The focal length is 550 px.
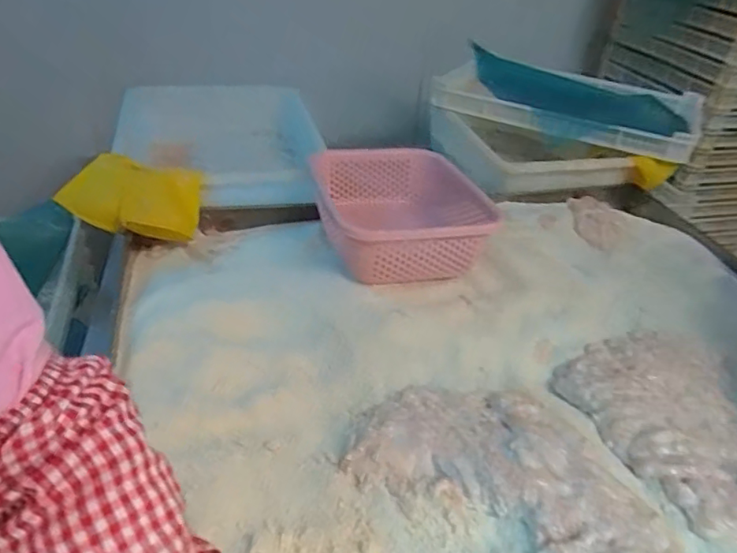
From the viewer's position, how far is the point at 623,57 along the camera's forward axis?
128.6 centimetres

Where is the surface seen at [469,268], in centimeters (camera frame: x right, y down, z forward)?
(13.9, -1.1, 75.2)

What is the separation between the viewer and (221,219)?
34.43 inches

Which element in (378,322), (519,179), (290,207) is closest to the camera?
(378,322)

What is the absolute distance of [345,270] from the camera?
2.468ft

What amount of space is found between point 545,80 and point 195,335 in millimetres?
831

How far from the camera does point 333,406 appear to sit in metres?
0.615

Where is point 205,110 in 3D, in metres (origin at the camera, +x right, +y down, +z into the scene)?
(-0.300, -0.306, 1.006)

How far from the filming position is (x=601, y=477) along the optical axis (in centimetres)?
49.8

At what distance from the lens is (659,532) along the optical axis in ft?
1.529

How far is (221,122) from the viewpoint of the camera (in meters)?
1.037

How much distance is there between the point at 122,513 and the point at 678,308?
742mm

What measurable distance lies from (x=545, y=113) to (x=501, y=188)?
0.158 meters

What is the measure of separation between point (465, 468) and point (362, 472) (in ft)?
0.325

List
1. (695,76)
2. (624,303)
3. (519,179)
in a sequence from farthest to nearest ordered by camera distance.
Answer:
(695,76) → (519,179) → (624,303)

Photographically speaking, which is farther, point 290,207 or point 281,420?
point 290,207

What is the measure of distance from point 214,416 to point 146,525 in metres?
0.296

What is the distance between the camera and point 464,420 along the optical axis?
57.2 cm

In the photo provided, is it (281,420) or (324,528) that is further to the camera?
(281,420)

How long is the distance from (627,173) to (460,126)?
1.092 feet

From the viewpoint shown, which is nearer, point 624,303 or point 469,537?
point 469,537

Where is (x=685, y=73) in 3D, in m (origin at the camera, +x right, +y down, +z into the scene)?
(0.723, -0.463, 1.235)

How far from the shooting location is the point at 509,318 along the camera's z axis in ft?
2.314
